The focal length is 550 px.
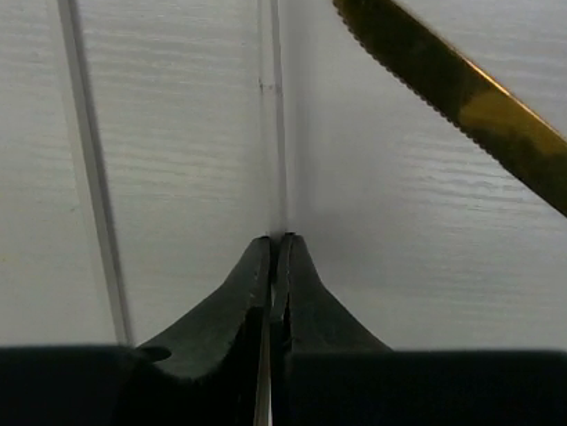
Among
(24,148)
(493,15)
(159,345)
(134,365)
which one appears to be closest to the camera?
(134,365)

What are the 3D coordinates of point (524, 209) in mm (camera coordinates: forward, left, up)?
(155, -69, 1)

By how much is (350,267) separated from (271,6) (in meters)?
0.08

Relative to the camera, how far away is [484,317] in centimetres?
17.0

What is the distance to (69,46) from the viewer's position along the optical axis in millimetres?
146

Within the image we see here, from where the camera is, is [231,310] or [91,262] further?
[91,262]

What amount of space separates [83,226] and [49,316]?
0.04m

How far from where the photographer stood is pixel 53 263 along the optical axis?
0.18 meters

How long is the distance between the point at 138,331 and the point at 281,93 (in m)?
0.09

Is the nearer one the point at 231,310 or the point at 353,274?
the point at 231,310

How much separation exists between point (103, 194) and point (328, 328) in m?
0.10

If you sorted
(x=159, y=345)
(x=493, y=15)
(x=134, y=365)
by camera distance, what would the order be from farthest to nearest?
1. (x=493, y=15)
2. (x=159, y=345)
3. (x=134, y=365)

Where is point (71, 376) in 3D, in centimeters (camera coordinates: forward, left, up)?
(3.4, 1.3, -1.0)

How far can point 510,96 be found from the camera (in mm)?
141

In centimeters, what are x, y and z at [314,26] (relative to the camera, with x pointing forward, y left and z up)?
(13.9, -0.8, 4.8)

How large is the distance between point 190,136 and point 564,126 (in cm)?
10.3

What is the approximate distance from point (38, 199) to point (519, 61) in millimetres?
143

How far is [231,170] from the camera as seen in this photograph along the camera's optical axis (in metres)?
0.16

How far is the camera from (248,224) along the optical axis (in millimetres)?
164

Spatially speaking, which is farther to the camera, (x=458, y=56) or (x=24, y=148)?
(x=24, y=148)

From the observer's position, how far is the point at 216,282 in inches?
6.82

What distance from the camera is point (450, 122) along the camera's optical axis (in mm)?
146

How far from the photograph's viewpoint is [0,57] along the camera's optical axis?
14.9 cm
